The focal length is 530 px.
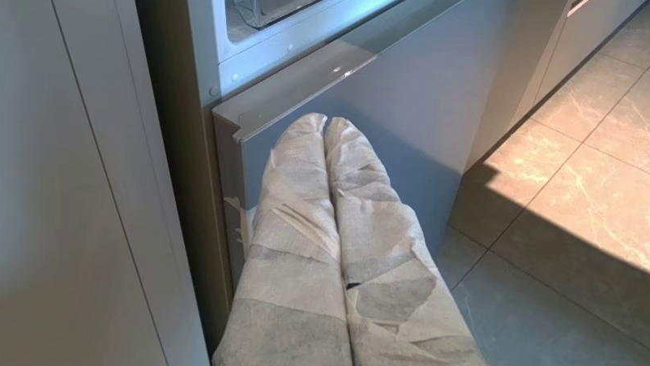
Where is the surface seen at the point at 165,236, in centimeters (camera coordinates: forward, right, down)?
(61.1, -18.9, 6.2)

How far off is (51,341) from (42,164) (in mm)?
224

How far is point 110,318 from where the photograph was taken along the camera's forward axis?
603mm

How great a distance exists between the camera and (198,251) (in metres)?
0.69

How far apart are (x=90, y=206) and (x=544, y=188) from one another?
55.18 inches

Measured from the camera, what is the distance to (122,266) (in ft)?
1.88

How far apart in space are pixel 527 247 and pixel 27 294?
4.136ft

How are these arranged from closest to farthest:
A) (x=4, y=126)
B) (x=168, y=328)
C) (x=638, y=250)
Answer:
(x=4, y=126)
(x=168, y=328)
(x=638, y=250)

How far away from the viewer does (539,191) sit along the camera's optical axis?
5.214 feet

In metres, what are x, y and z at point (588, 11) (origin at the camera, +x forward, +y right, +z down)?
(1.660, 0.792, -0.521)

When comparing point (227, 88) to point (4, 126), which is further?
point (227, 88)

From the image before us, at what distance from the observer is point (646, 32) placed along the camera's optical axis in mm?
2266

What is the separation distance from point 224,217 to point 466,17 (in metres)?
0.45

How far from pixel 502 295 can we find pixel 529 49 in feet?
1.99

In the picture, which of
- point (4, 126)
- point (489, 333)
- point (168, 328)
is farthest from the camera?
point (489, 333)

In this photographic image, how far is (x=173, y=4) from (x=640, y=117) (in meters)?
1.85

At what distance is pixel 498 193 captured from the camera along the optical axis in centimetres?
157.7

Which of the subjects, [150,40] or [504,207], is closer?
[150,40]

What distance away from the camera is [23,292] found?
1.560 feet

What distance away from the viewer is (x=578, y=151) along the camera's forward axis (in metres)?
1.73

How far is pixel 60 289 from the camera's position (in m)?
0.51

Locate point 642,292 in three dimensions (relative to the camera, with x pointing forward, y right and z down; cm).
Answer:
(137.3, 76.6, 26.4)

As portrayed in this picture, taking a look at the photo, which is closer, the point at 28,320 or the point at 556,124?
the point at 28,320
